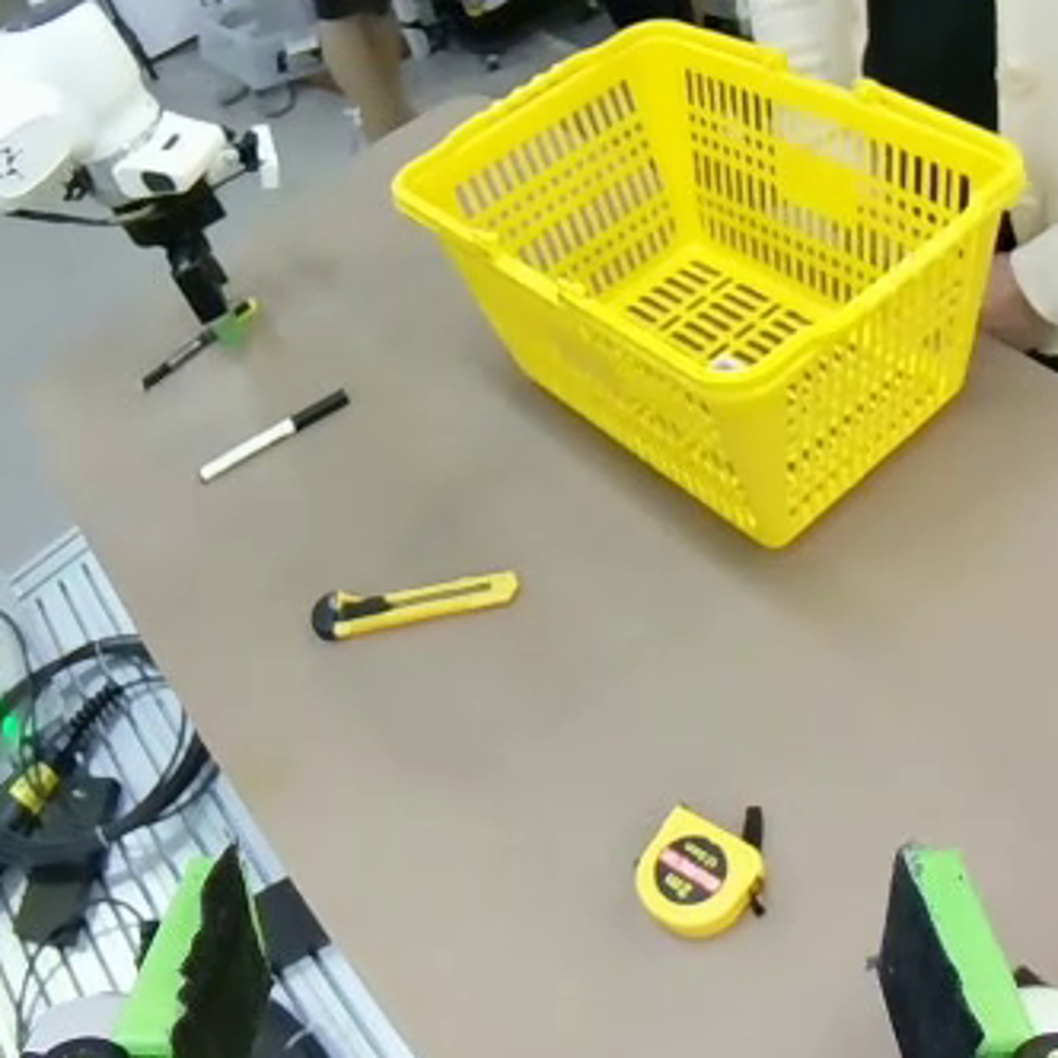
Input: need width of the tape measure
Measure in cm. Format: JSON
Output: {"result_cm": 6.7}
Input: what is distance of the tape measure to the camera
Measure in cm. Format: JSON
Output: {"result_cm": 57.3}
